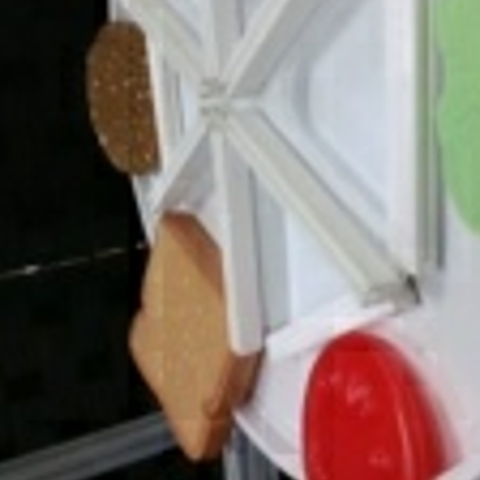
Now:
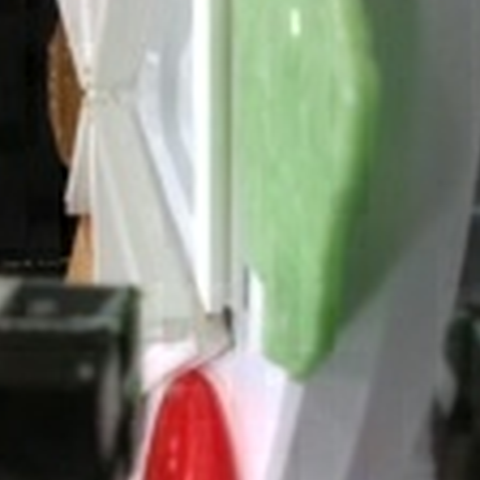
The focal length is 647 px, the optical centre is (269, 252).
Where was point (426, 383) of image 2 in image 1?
out of view
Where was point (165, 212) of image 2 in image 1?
[332, 197]
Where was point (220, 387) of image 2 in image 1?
[396, 339]
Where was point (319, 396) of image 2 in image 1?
out of view
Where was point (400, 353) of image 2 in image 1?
out of view
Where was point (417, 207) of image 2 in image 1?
out of view
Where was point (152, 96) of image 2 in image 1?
[283, 99]
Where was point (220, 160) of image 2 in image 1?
[421, 148]
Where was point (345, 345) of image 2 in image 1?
out of view
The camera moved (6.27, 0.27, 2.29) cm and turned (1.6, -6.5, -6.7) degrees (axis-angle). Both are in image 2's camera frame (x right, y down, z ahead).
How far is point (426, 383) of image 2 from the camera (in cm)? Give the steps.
Match in image 1: out of view, so can't triangulate
Estimated depth ≈ 8.6 cm
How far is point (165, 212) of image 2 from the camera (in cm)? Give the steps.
Match in image 1: (332, 197)
Lens distortion: small
Without the rotation = (332, 197) rotated by (-1.6, 6.5, 6.7) degrees = (412, 226)
Parallax in x = 412 − 165 = 247 px
Pixels from centre = 412 − 269 = 143 px
Depth = (focal length × move right − pixels from centre × move ahead) / parallax = (647 × 6.27 − 143 × 2.29) / 247 = (4056.69 − 327.47) / 247 = 3729.22 / 247 = 15.1 cm
